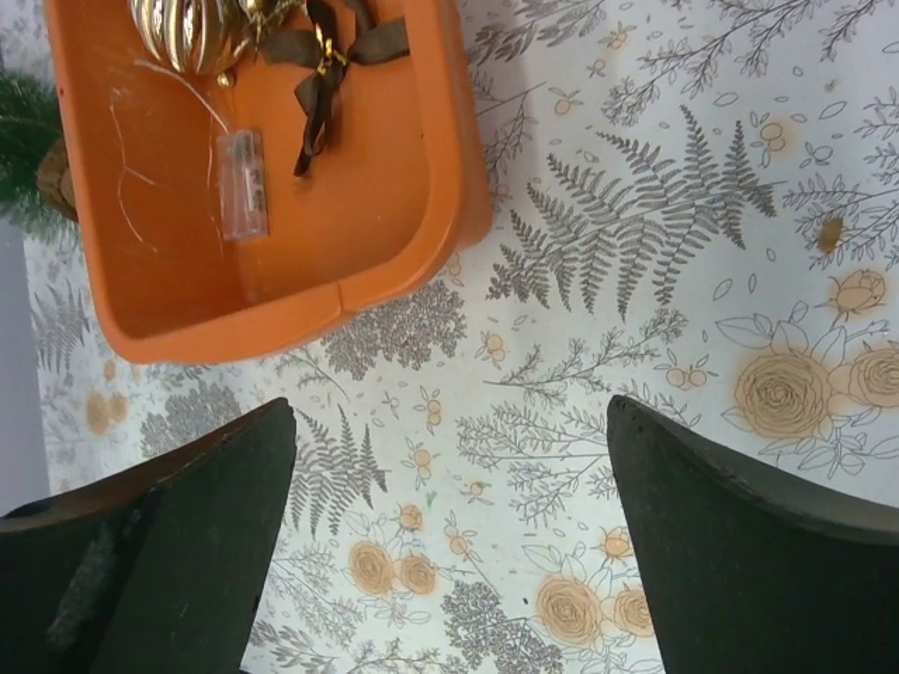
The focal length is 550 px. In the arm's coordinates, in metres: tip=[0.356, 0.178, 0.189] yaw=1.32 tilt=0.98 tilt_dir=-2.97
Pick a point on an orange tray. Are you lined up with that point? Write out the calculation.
Orange tray: at (395, 195)
Where the gripper would land if lowered straight down: (620, 373)
Offset right in the picture ≈ -0.140 m
Offset up in the picture ≈ 0.112 m
Picture right, in the arm's axes = (cos(yaw), sin(yaw)) = (cos(1.32), sin(1.32)) = (0.248, 0.969)
Picture up, in the arm's axes = (-sin(yaw), cos(yaw)) = (-0.969, 0.248)
Move = offset right * picture right + offset up * picture up = -0.140 * (0.248, 0.969) + 0.112 * (-0.969, 0.248) = (-0.143, -0.108) m
Goal = tip + move = (0.356, 0.178) + (-0.143, -0.108) = (0.213, 0.070) m
Distance to move = sqrt((-0.143)^2 + (-0.108)^2) = 0.179 m
Lined up (within 0.02 m)? 0.179 >= 0.02, so no
